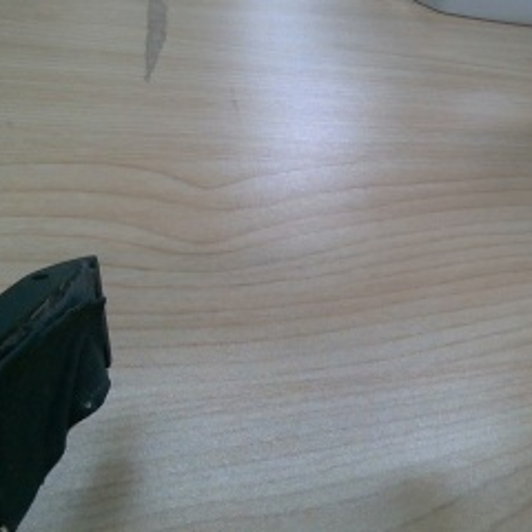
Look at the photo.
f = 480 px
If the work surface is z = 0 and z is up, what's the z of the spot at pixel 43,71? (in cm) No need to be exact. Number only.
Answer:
0
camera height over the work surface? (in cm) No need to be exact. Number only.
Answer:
10
